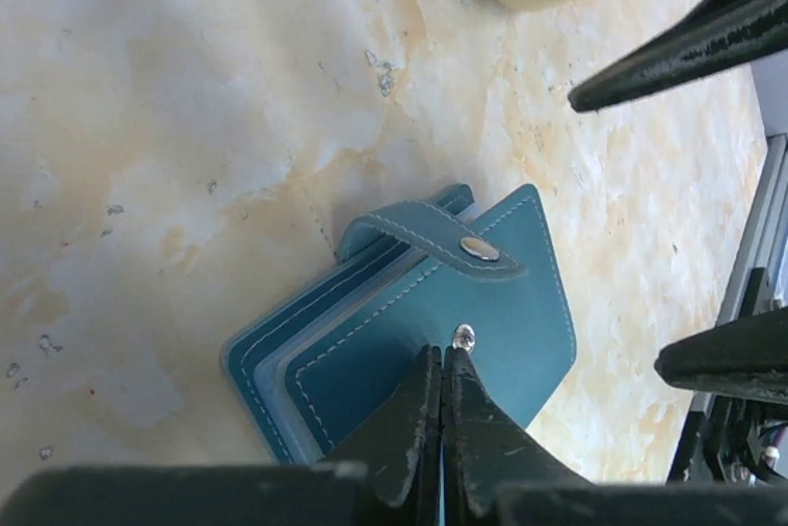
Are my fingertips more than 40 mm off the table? no
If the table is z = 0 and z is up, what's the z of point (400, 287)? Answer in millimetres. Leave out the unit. 23
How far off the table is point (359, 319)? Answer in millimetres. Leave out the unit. 22
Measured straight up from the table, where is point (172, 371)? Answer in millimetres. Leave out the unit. 0
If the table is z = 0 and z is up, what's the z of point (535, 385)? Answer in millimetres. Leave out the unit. 25
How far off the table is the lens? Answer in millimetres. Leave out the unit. 125
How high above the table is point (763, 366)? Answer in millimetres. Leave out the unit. 93
